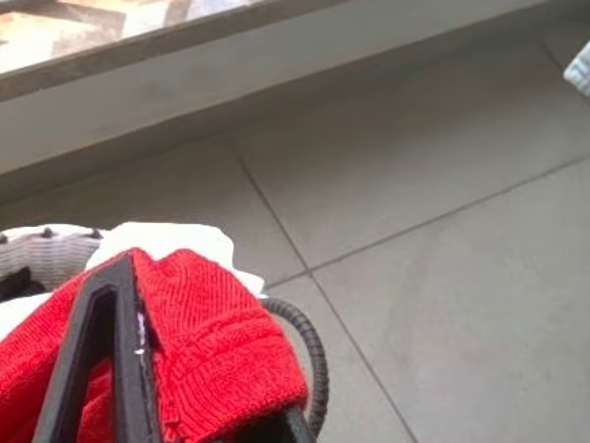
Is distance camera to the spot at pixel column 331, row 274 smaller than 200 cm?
Yes

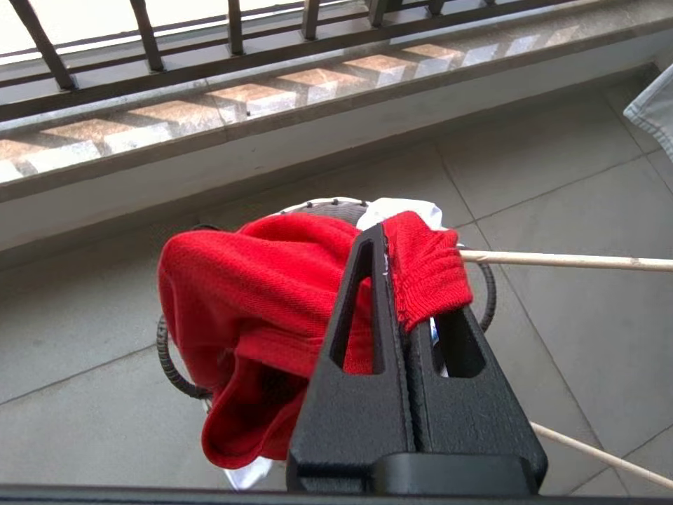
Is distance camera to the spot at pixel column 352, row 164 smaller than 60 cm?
No

